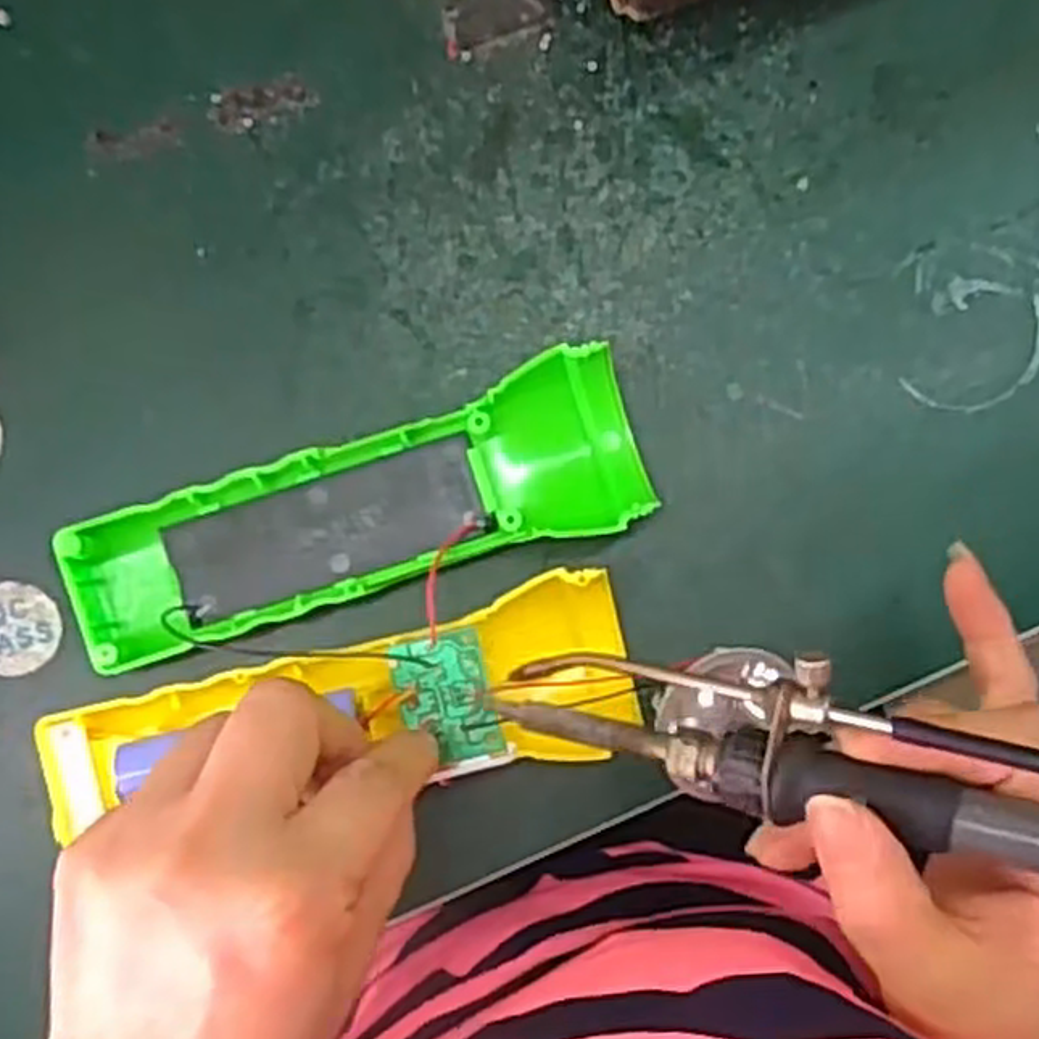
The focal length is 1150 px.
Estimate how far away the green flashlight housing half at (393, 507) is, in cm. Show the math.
Opposite edges: (69, 609), (629, 427)
Real size ≈ 16.7 cm
Size in pixels = sqrt((629 - 69)^2 + (609 - 427)^2) = 589 px
Distance = focal length * real size / size in pixels = 1150 * 16.7 / 589 = 32.6 cm
